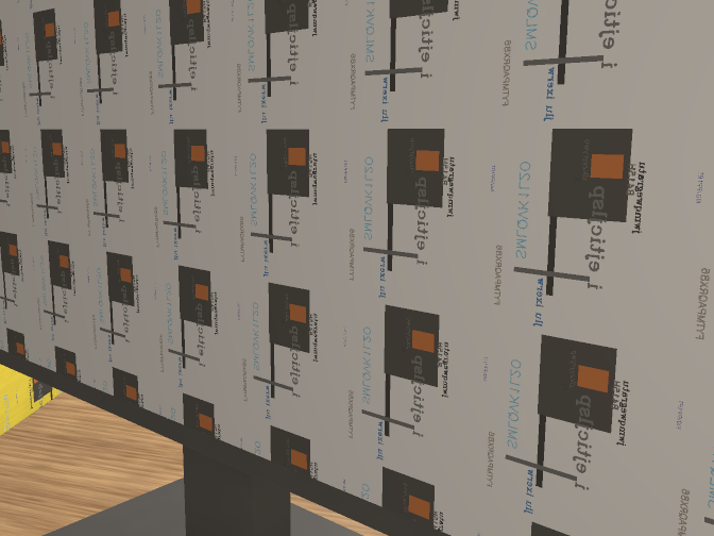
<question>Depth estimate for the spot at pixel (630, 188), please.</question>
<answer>Around 7.8 inches.</answer>
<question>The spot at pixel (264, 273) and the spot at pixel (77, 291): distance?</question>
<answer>Around 6.4 inches.</answer>
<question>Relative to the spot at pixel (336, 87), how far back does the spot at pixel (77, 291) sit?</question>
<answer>Around 5.8 inches.</answer>
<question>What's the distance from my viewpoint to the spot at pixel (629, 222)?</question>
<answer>Around 7.9 inches.</answer>
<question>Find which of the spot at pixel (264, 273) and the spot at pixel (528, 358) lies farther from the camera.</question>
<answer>The spot at pixel (264, 273).</answer>
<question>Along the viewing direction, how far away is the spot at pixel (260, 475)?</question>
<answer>Around 12.8 inches.</answer>
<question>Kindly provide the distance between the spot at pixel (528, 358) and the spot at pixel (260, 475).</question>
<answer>Around 6.1 inches.</answer>
